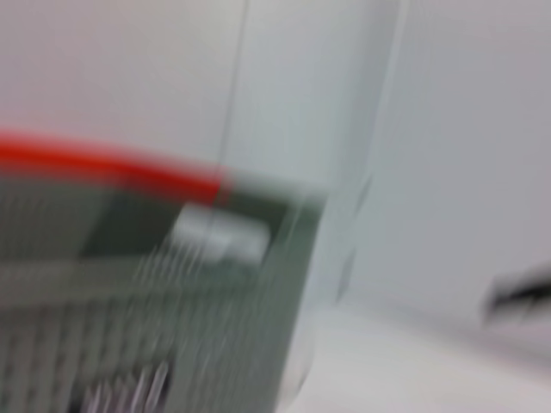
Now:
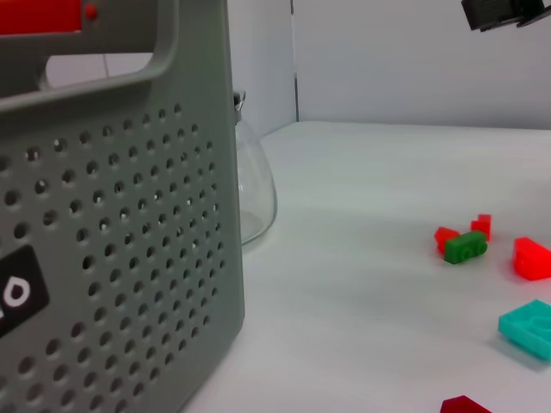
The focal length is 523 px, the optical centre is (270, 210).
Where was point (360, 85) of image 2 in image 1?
[409, 277]
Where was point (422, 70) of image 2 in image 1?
[466, 279]
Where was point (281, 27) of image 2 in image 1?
[351, 212]
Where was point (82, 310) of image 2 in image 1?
[188, 391]
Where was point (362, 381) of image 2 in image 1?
out of view
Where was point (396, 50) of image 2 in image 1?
[446, 256]
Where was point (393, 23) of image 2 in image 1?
[447, 234]
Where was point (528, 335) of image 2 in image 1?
out of view
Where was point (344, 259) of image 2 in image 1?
out of view
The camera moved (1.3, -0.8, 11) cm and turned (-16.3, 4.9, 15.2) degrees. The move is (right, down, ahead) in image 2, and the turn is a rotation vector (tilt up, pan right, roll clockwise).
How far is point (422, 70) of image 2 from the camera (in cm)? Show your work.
In image 1: (466, 279)
Lens distortion: small
Without the rotation = (466, 279) rotated by (16.3, -4.9, -15.2) degrees = (411, 83)
Parallax in y = 83 − 70 = 13 px
Pixels from centre = 83 − 210 = -127 px
Depth = (focal length × move down − pixels from centre × move ahead) / parallax = (523 × (-0.8) − (-127) × 11) / 13 = (-418.4 − (-1397)) / 13 = 978.6 / 13 = 75.3 cm
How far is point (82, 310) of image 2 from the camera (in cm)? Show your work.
In image 1: (188, 391)
Lens distortion: small
Without the rotation = (188, 391) rotated by (16.3, -4.9, -15.2) degrees = (177, 258)
Parallax in x = 177 − 82 = 95 px
Pixels from centre = 177 − 270 = -93 px
Depth = (focal length × move right − pixels from centre × move ahead) / parallax = (523 × 1.3 − (-93) × 11) / 95 = (679.9 − (-1023)) / 95 = 1702.9 / 95 = 17.9 cm
